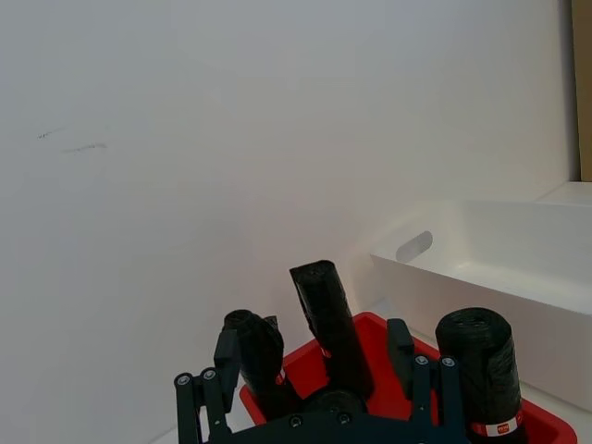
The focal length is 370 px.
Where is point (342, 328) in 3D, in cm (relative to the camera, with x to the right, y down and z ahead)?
(4.7, 11.7, 38.1)

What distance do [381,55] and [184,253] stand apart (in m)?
0.394

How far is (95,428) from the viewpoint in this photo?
41.8cm

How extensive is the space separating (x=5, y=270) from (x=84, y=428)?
0.202 metres

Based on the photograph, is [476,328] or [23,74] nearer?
[476,328]

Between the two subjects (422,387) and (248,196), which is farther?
(248,196)

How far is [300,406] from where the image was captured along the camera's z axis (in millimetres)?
373

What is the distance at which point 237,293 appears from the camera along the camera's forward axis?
1.560 feet

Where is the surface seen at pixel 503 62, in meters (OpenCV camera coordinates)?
(0.374, -0.279, 0.654)

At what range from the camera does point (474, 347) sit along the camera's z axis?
22.4 cm

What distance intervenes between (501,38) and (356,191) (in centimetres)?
40.6

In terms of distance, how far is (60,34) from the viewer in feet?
1.185

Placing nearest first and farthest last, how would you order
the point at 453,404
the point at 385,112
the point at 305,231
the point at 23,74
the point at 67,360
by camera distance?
the point at 453,404
the point at 23,74
the point at 67,360
the point at 305,231
the point at 385,112

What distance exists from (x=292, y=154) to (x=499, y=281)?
35.4 centimetres

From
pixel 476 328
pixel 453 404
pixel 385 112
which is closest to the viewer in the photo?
pixel 453 404

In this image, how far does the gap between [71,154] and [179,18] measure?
19.1 centimetres

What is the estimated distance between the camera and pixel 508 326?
0.752 feet

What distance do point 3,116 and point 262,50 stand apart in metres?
0.284

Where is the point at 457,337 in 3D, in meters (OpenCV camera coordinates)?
(0.101, 0.076, 0.229)

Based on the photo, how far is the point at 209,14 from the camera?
1.380 ft

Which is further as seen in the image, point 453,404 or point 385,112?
point 385,112

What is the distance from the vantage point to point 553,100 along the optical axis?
0.740m

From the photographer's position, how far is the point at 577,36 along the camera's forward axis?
0.700m
